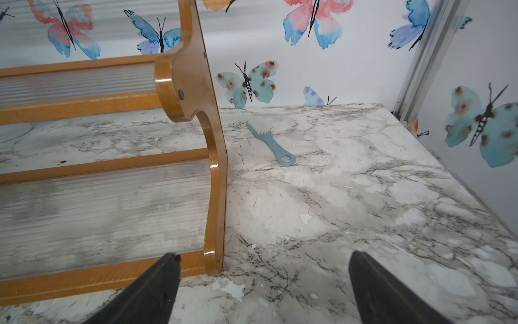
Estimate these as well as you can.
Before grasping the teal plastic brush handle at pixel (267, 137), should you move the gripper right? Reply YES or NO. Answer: YES
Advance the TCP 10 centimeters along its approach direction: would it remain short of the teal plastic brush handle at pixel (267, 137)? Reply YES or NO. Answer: YES
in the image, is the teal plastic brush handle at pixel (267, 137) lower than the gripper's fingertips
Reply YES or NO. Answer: NO
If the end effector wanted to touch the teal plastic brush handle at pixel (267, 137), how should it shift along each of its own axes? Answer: 1.1 centimeters to the right; 3.4 centimeters down; 27.5 centimeters forward
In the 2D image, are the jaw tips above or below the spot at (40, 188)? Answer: below
